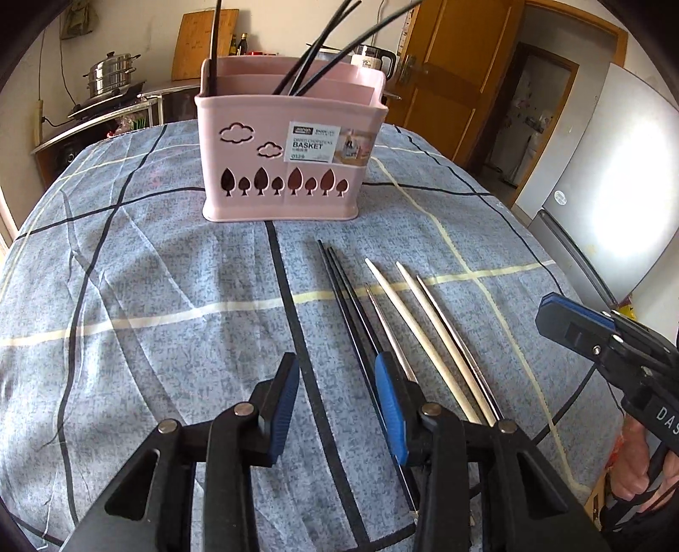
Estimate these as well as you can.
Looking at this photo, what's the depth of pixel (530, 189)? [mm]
2034 millimetres
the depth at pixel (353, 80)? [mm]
197 millimetres
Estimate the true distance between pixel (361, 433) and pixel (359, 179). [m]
0.195 metres
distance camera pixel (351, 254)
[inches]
8.2 inches
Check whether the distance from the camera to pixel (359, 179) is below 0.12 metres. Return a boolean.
False
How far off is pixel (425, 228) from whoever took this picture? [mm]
251 millimetres
